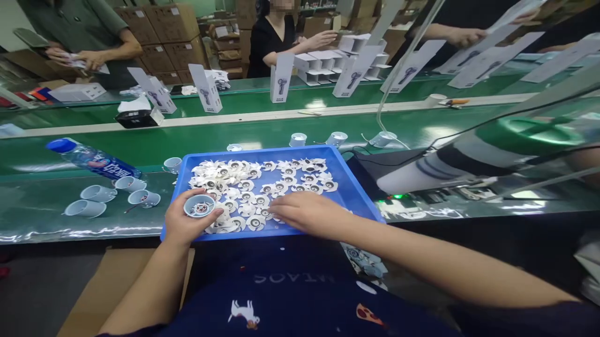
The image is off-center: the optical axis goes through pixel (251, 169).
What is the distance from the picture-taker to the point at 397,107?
0.708 m

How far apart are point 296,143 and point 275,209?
1.222 feet

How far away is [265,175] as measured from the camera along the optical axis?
1.492ft

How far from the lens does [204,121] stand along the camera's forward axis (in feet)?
2.288

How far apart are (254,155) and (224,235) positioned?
0.303m

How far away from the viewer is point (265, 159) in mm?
481

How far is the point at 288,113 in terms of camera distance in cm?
70.4

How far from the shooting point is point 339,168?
40.1 cm

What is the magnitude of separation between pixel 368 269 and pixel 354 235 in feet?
3.312

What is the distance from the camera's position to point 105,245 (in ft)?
5.533

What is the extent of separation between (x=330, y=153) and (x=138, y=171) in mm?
618

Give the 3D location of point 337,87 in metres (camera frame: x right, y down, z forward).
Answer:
(0.447, -0.564, 0.766)

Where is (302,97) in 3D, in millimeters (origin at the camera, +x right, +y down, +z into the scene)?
(406, -757, 1171)

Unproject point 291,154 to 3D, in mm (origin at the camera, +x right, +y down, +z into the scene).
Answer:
(129, -65, 481)

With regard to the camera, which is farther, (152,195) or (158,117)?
(158,117)

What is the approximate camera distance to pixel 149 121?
2.246ft

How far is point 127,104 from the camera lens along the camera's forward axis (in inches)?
26.21

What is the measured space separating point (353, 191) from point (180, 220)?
381 mm

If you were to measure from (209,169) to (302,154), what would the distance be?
29.9 centimetres
